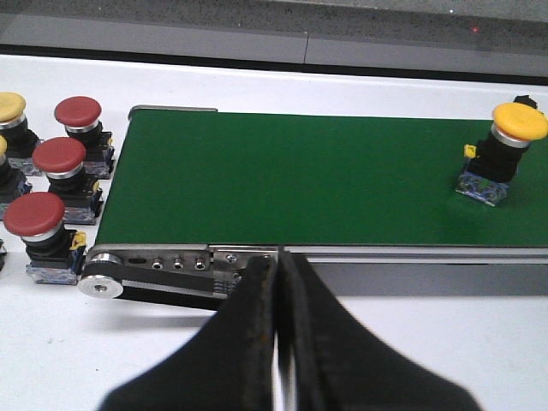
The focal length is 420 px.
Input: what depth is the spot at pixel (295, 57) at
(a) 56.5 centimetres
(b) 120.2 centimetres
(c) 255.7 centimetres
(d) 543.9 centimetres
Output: a
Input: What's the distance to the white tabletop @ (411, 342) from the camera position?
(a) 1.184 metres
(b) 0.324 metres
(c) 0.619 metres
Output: b
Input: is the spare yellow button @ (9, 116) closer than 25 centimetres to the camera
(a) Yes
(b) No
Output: b
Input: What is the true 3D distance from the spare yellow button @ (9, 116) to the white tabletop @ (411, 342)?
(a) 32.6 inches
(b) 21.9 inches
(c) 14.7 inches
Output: c
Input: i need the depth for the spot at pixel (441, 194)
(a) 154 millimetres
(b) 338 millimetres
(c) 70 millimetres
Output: b
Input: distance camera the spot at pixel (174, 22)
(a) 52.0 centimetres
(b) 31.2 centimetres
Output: a
